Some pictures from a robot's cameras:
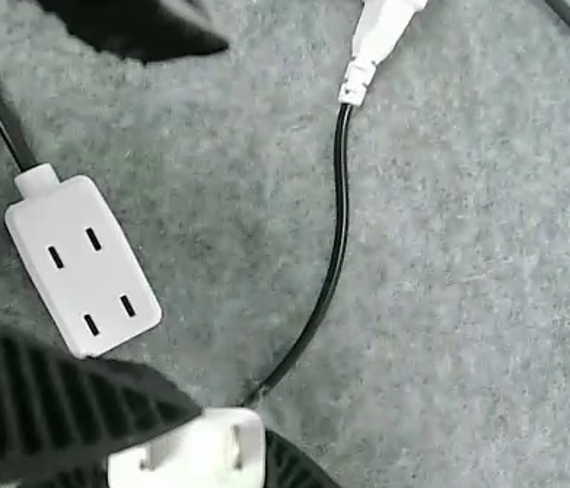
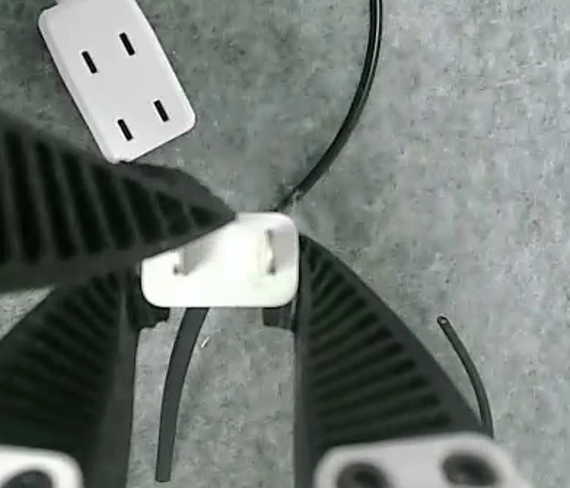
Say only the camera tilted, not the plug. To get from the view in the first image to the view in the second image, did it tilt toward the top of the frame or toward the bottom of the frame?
toward the bottom of the frame
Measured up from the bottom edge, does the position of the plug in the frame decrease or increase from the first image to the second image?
increase
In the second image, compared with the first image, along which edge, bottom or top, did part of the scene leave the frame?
top
